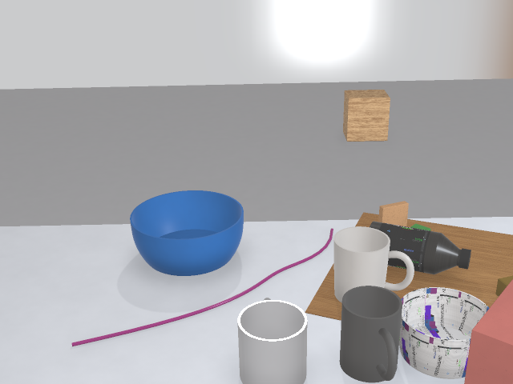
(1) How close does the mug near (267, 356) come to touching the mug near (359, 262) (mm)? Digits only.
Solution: 126
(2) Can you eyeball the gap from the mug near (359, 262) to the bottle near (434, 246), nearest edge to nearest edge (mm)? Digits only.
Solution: 36
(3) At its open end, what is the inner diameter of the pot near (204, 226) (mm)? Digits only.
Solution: 178
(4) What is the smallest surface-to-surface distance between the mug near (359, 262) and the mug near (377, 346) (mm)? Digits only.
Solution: 80
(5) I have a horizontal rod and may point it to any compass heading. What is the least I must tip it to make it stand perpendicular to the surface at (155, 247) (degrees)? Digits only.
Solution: 4
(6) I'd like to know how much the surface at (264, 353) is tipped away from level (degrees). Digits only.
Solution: 90
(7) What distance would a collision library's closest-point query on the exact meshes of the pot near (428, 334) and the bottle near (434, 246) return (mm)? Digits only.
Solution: 111
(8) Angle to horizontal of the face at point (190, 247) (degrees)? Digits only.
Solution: 88
